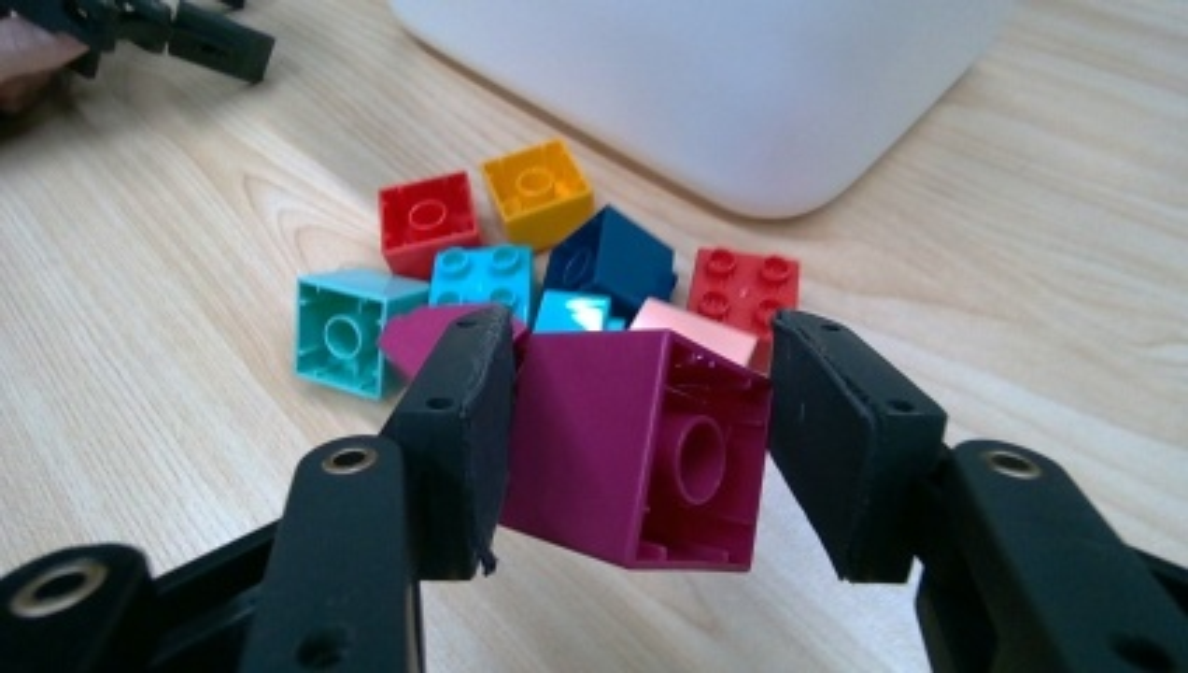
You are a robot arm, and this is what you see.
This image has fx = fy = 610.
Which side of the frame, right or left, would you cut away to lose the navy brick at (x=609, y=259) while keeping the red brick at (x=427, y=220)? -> Right
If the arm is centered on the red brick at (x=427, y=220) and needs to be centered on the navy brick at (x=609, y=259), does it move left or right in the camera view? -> Right
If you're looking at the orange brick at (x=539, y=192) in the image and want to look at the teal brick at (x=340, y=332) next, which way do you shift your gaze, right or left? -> Left
